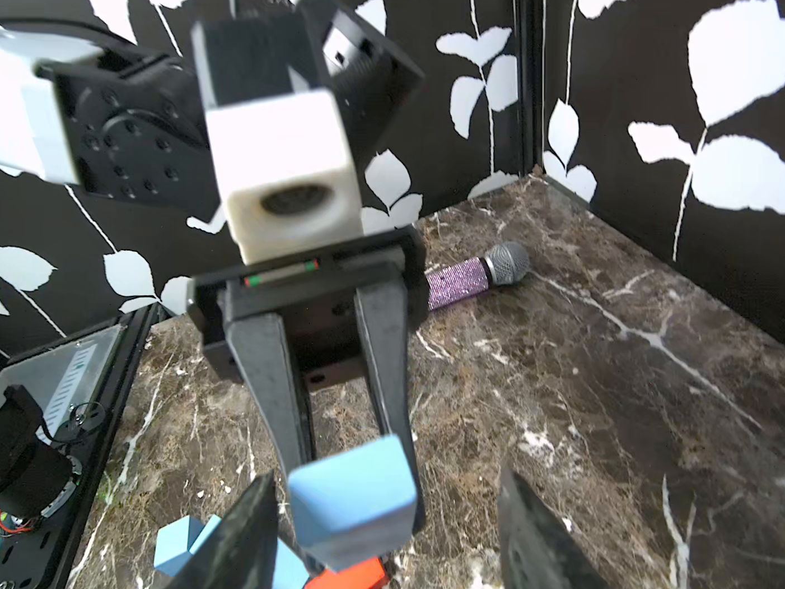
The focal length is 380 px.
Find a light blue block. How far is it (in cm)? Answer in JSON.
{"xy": [353, 492], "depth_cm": 8.8}
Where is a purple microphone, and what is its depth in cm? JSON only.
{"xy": [457, 282], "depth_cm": 46.2}
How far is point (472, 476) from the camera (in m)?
0.33
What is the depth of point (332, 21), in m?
0.17
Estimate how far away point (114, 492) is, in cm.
41.8
